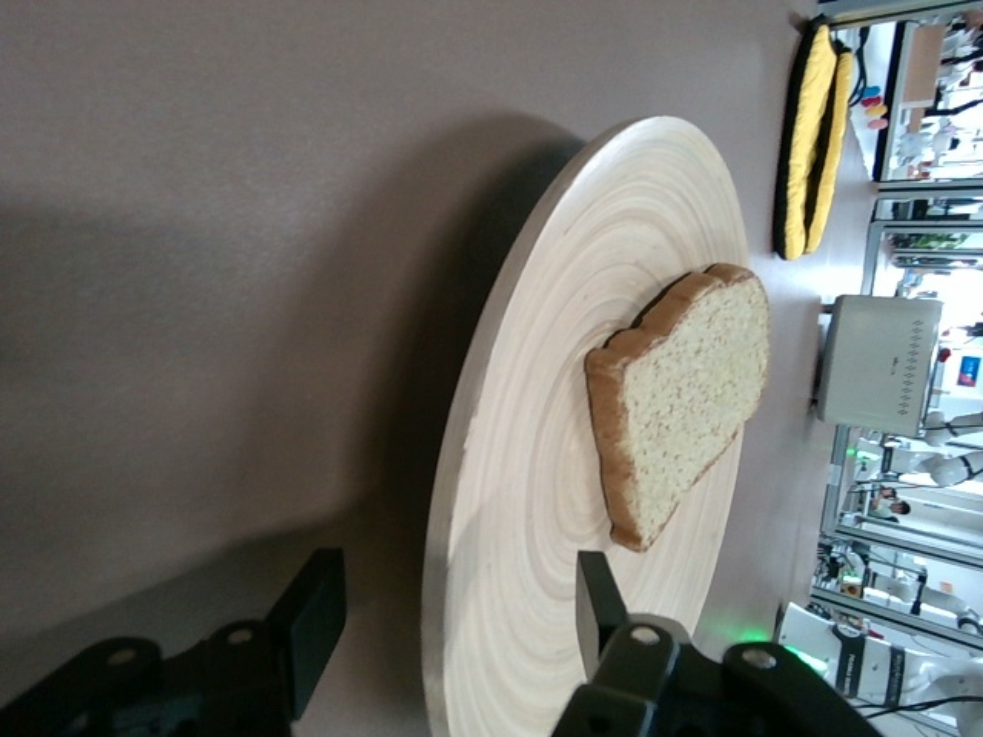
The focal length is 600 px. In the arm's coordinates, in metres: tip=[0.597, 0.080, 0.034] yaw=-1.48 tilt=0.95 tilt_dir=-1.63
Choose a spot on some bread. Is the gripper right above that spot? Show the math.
Bread: pixel (678, 380)
Where the gripper would land: (451, 596)
Error right in the image ≈ 0.174 m
Error up in the image ≈ 0.029 m
Image right, in the arm's axes = (cos(yaw), sin(yaw)) = (cos(-1.48), sin(-1.48)) = (0.091, -0.996)
Image up, in the arm's axes = (-sin(yaw), cos(yaw)) = (0.996, 0.091)
Move = error right × image right + error up × image up = 0.174 × (0.091, -0.996) + 0.029 × (0.996, 0.091) = (0.045, -0.171) m
Target = tip + move = (0.597, 0.080) + (0.045, -0.171) = (0.642, -0.091) m
Length of the move = √(0.045² + (-0.171)²) = 0.177 m
Lined up (within 0.02 m)? 0.177 ≥ 0.02, so no
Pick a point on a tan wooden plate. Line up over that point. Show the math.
Tan wooden plate: pixel (639, 214)
Where the gripper would land: (451, 596)
Error right in the image ≈ 0.134 m
Error up in the image ≈ 0.108 m
Image right, in the arm's axes = (cos(yaw), sin(yaw)) = (cos(-1.48), sin(-1.48)) = (0.091, -0.996)
Image up, in the arm's axes = (-sin(yaw), cos(yaw)) = (0.996, 0.091)
Move = error right × image right + error up × image up = 0.134 × (0.091, -0.996) + 0.108 × (0.996, 0.091) = (0.120, -0.124) m
Target = tip + move = (0.597, 0.080) + (0.120, -0.124) = (0.717, -0.044) m
Length of the move = √(0.120² + (-0.124)²) = 0.173 m
Lined up already (within 0.02 m)? 0.173 ≥ 0.02, so no
